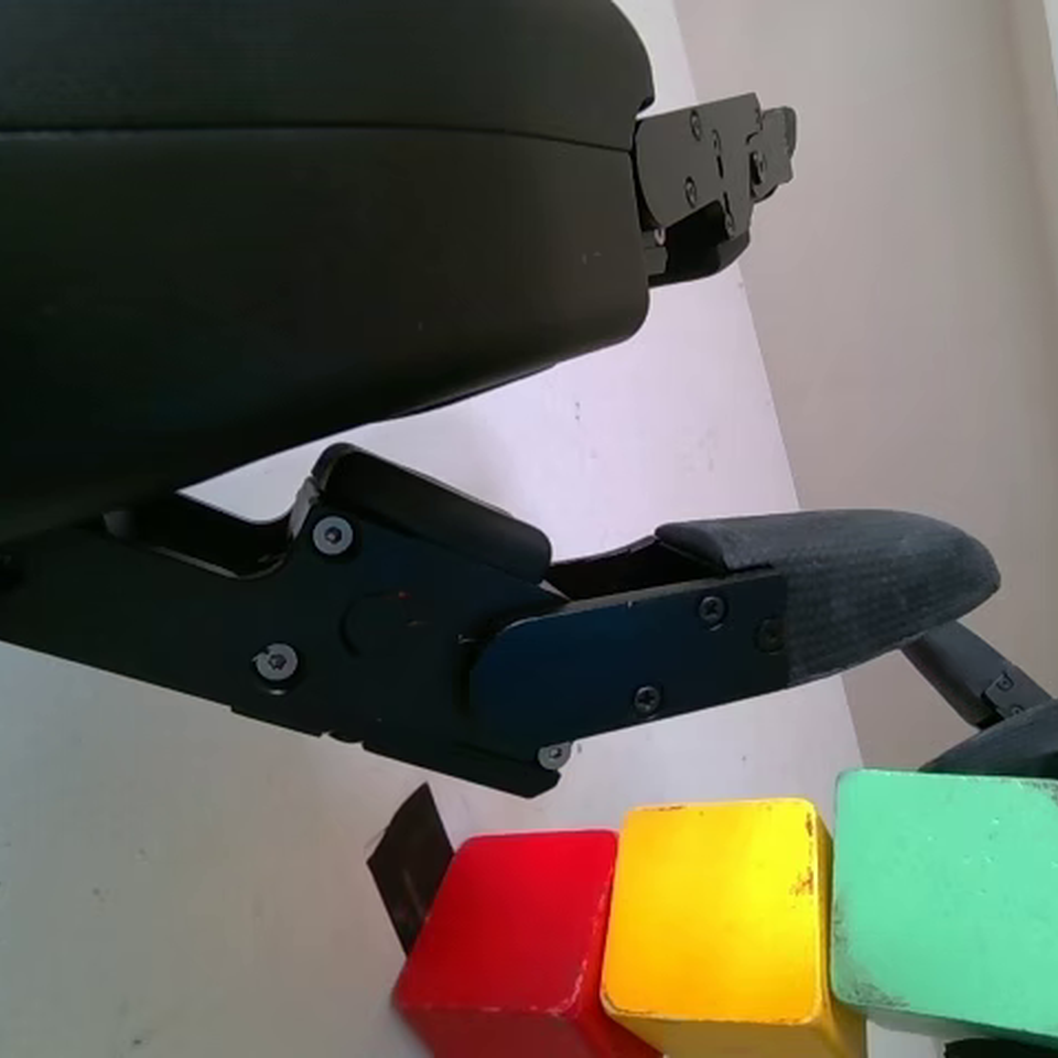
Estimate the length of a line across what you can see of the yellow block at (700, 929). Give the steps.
True size ≈ 4.4 cm
Opposite edges: (611, 929), (827, 929)
Size in pixels = 827 − 611 = 216 px
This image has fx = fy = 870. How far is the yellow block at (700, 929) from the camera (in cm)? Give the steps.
Distance from the camera = focal length × true size / size in pixels = 870 × 4.4 / 216 = 17.7 cm
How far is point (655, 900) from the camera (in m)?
0.182
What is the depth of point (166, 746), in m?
0.154
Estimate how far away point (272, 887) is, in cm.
16.7
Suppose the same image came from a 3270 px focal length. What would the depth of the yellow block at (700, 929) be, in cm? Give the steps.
Distance from the camera = focal length × true size / size in pixels = 3270 × 4.4 / 216 = 66.6 cm
